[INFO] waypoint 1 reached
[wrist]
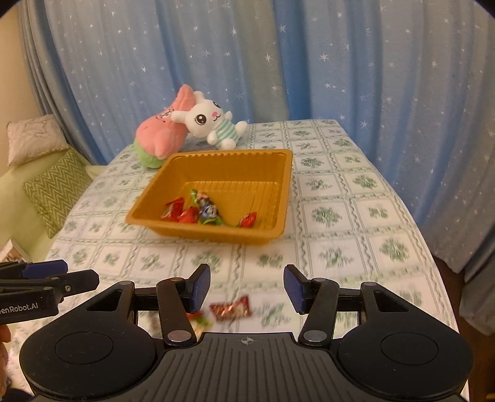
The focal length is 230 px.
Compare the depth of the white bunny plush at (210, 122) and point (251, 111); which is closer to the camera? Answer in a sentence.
Looking at the white bunny plush at (210, 122) and point (251, 111), the camera sits closer to the white bunny plush at (210, 122).
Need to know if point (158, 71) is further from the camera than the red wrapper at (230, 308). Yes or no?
yes
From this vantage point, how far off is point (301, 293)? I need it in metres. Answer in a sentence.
Relative to the camera, point (301, 293) sits at a depth of 0.097 metres.
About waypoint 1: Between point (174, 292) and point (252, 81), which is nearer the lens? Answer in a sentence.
Measured from the camera, the closer of point (252, 81) and point (174, 292) is point (174, 292).
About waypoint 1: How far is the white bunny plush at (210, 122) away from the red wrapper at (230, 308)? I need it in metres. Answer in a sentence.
The white bunny plush at (210, 122) and the red wrapper at (230, 308) sit about 0.451 metres from each other.
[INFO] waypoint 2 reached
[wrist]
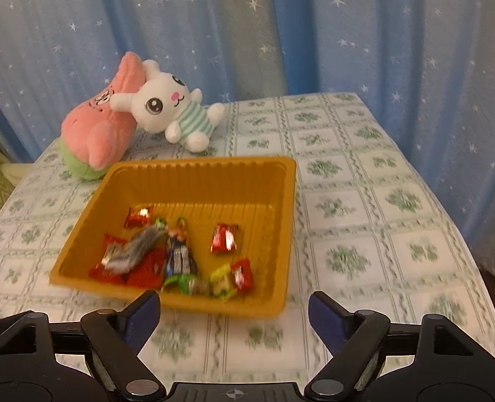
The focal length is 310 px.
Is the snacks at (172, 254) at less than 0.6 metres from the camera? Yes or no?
yes
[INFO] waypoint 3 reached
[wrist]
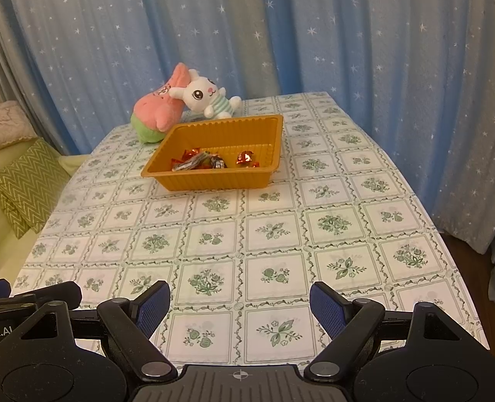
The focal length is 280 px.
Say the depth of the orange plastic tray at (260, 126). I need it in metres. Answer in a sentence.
The distance between the lens and the orange plastic tray at (260, 126) is 0.645 metres.
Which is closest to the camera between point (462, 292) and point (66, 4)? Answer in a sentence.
Between point (462, 292) and point (66, 4), the one more in the foreground is point (462, 292).
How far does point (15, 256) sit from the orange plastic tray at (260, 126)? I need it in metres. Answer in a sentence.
Taking depth into account, the orange plastic tray at (260, 126) and point (15, 256) are 1.252 metres apart.
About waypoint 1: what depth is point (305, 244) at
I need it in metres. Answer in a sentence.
From where the picture was taken, point (305, 244) is about 0.354 metres away.
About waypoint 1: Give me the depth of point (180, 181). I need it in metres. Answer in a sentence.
Looking through the camera, point (180, 181) is about 0.503 metres away.
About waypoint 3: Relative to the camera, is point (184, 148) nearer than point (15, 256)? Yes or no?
yes
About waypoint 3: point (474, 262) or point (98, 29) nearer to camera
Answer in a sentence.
Checking point (474, 262) against point (98, 29), the one with less depth is point (98, 29).
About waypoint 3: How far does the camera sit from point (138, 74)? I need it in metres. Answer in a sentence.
Point (138, 74) lies at roughly 1.063 metres from the camera.
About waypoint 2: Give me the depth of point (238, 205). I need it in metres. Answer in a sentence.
The distance from the camera to point (238, 205) is 0.437 metres.
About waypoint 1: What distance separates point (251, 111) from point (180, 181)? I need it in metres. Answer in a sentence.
In the real scene, point (251, 111) and point (180, 181) are separated by 0.451 metres, point to point.
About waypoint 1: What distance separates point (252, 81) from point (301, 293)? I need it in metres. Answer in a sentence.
The direct distance between point (252, 81) and point (301, 293) works out to 0.762 metres.
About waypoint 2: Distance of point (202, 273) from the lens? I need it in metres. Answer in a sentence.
The camera is separated from point (202, 273) by 0.365 metres.
